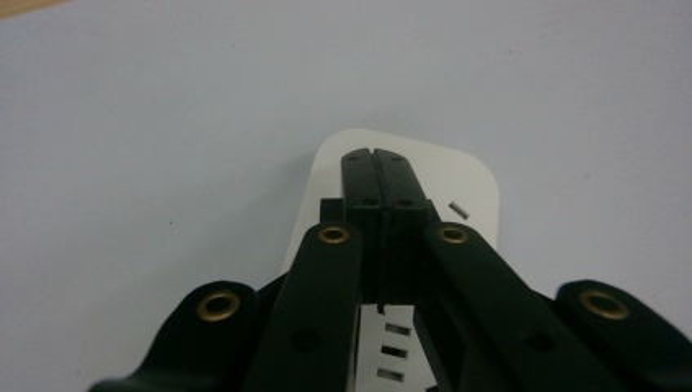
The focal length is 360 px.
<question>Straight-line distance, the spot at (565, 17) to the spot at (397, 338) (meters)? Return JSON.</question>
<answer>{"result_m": 0.214}</answer>
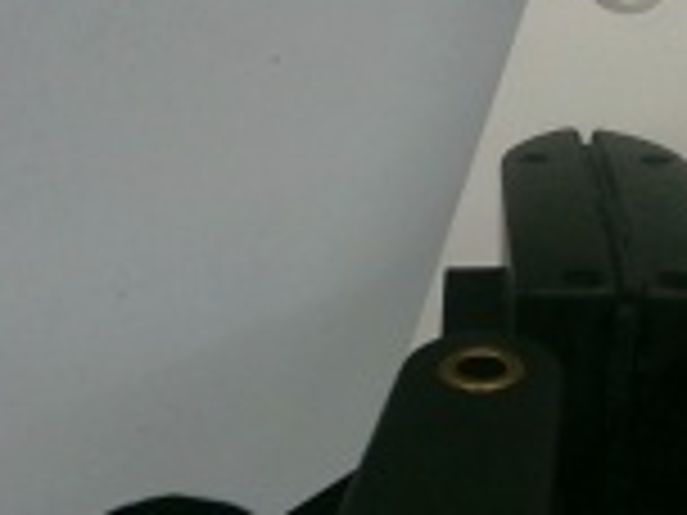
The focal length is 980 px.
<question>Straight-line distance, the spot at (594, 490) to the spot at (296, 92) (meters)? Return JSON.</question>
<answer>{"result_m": 0.146}</answer>
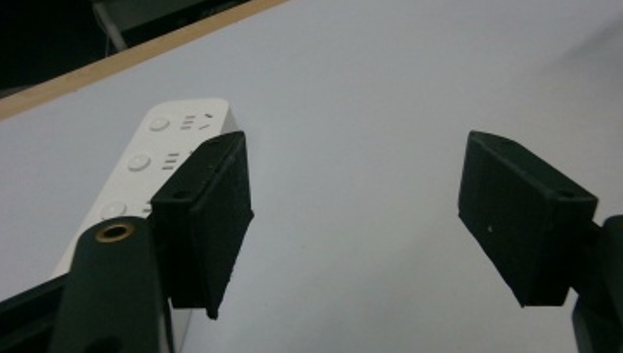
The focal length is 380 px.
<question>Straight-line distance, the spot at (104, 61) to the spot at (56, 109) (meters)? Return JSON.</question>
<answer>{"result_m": 0.131}</answer>
